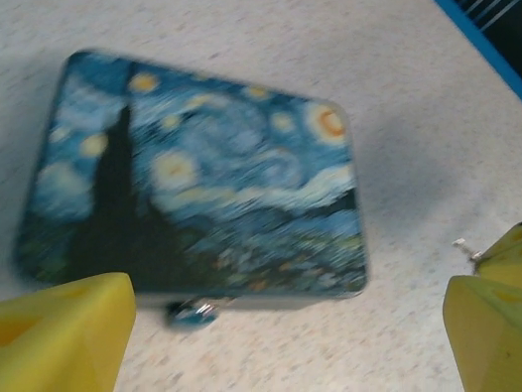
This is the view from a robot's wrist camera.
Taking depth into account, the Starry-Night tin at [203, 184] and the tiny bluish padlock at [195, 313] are seventy-two millimetres apart.
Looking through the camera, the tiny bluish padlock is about two hundred eleven millimetres away.
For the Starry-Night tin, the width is one hundred seventy-three millimetres.
